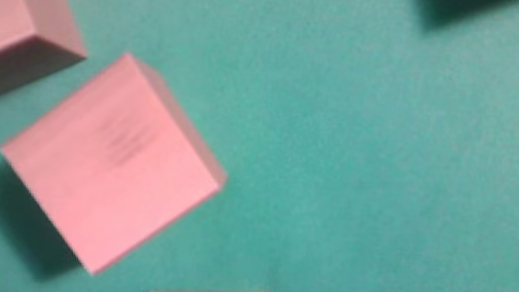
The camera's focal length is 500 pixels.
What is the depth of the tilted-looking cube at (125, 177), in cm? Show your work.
Real size ≈ 2.9 cm
Endpoints: (68, 98), (162, 228)
Size in pixels = √((162 - 68)² + (228 - 98)²) = 160 px
Distance = focal length × real size / size in pixels = 500 × 2.9 / 160 = 9.1 cm
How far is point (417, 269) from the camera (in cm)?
12.2
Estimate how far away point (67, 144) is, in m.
0.094
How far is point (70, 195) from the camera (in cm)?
9.5
